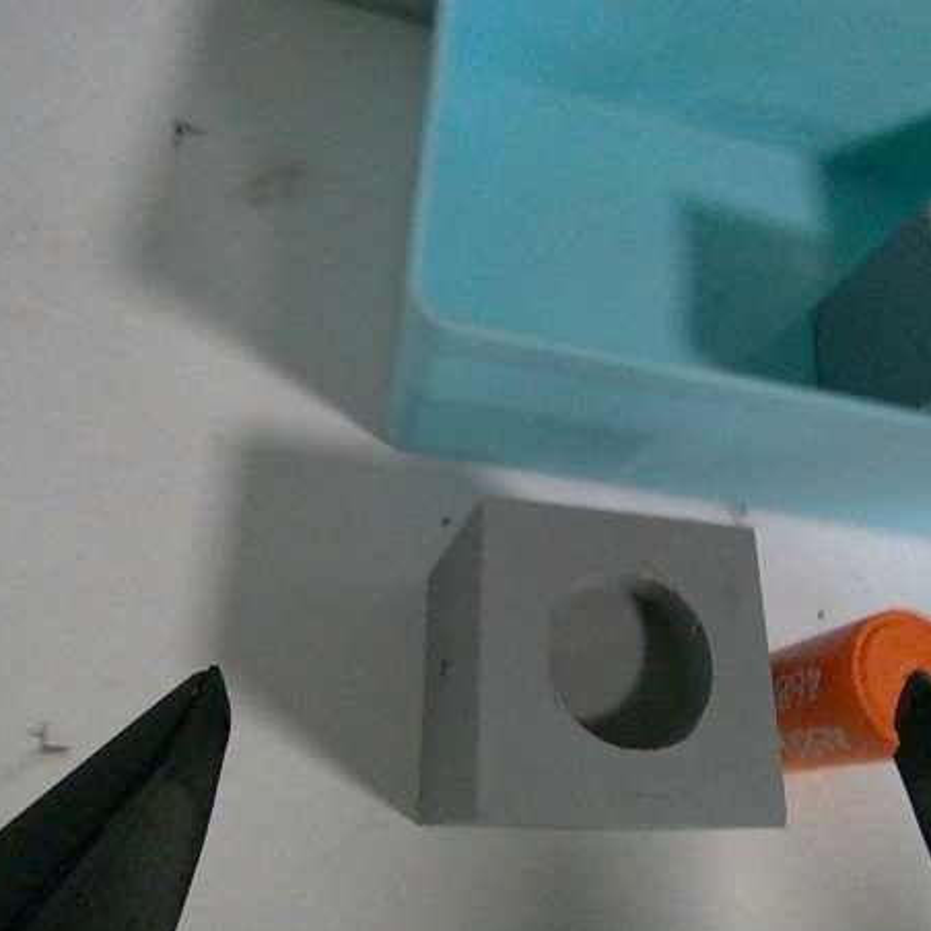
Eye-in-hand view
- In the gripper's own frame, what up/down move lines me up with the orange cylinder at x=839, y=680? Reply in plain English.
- In the end effector's frame, the vertical correction needed to align with the orange cylinder at x=839, y=680 is 0.103 meters down.
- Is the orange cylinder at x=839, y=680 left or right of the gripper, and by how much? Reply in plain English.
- Just about 0.105 meters right.
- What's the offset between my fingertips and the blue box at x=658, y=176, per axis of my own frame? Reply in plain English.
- That's 0.087 meters right, 0.006 meters up and 0.368 meters forward.
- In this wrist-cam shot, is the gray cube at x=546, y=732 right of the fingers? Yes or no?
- Yes.
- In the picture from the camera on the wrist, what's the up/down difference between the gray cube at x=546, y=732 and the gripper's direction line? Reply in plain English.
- 0.087 meters down relative to the gripper axis.
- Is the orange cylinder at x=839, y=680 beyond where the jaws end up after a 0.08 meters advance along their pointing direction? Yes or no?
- Yes.
